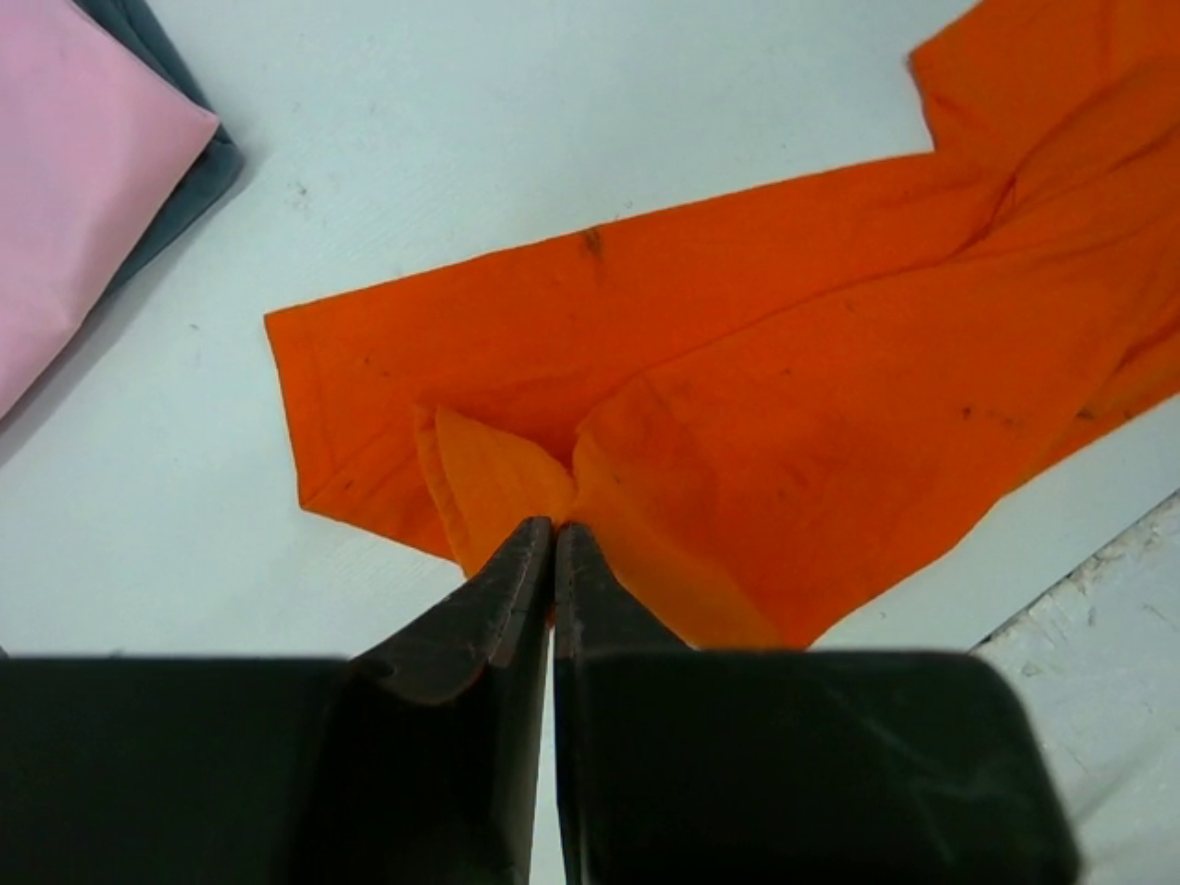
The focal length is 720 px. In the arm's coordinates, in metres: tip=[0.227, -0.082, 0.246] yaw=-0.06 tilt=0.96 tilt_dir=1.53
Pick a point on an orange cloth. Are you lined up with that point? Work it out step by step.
Orange cloth: at (780, 386)
Where the gripper would land, going straight down: (588, 521)
Error right in the image ≈ 0.097 m
Error up in the image ≈ 0.069 m
Image right, in the arm's axes = (cos(yaw), sin(yaw)) = (cos(-0.06), sin(-0.06)) = (0.998, -0.060)
Image up, in the arm's axes = (-sin(yaw), cos(yaw)) = (0.060, 0.998)
Move = error right × image right + error up × image up = 0.097 × (0.998, -0.060) + 0.069 × (0.060, 0.998) = (0.101, 0.063) m
New position = tip + move = (0.227, -0.082) + (0.101, 0.063) = (0.328, -0.019) m
Length of the move = √(0.101² + 0.063²) = 0.119 m
Lined up (within 0.02 m)? 0.119 ≥ 0.02, so no
